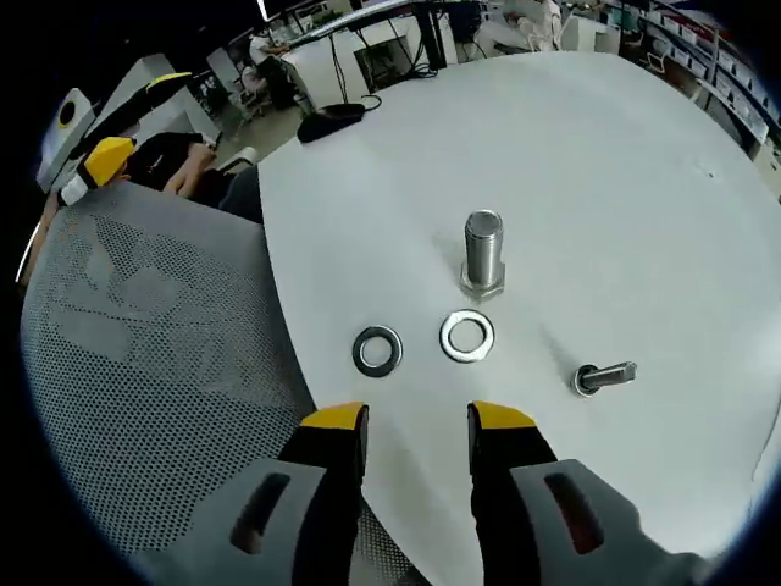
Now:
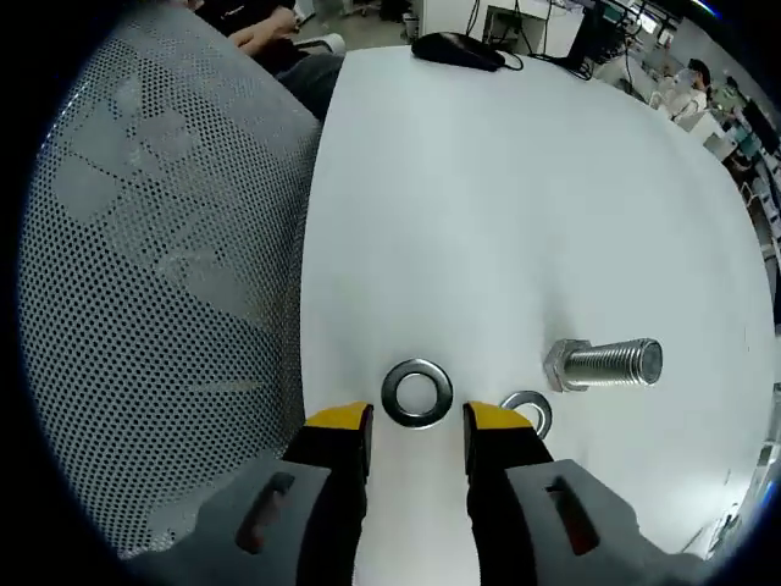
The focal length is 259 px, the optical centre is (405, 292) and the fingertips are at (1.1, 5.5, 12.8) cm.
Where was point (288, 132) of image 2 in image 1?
[243, 248]
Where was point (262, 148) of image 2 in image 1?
[231, 265]
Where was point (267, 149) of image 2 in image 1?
[234, 264]
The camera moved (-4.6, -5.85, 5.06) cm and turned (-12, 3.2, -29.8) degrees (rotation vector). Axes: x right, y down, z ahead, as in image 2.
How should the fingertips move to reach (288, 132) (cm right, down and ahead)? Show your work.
Same point in image 1: (243, 248)
Lens distortion: too large to triangulate
Depth by eye ≈ 15.5 cm
Right of the camera ≈ -8.9 cm
Down from the camera ≈ -12.2 cm
From the fingertips = (right, down, depth) - fingertips = (-8.9, -12.2, 15.5) - (1.1, 5.5, 12.8) = (-10.0, -17.7, 2.7) cm
Would closing now pinch that exact spot? no
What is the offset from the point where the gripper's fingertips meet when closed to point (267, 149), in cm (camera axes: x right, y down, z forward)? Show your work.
Same point in image 1: (234, 264)
Lens distortion: noticeable, but triangulation still works here
With the camera's turn undone = (234, 264) rotated by (12, -3.2, 29.8) degrees = (254, 109)
Shift in y = 109 - 149 = -40 px
Pixels from centre = 109 - 292 = -183 px
Depth = (focal length * move down - pixels from centre * move ahead) / shift = (259 * (-5.85) - (-183) * 5.06) / (-40) = (-1515.15 - (-925.98)) / (-40) = -589.17 / (-40) = 14.7 cm
Right of the camera ≈ -10.0 cm
Down from the camera ≈ -10.3 cm
From the fingertips = (right, down, depth) - fingertips = (-10.0, -10.3, 14.7) - (1.1, 5.5, 12.8) = (-11.1, -15.8, 1.9) cm
Would closing now pinch that exact spot? no
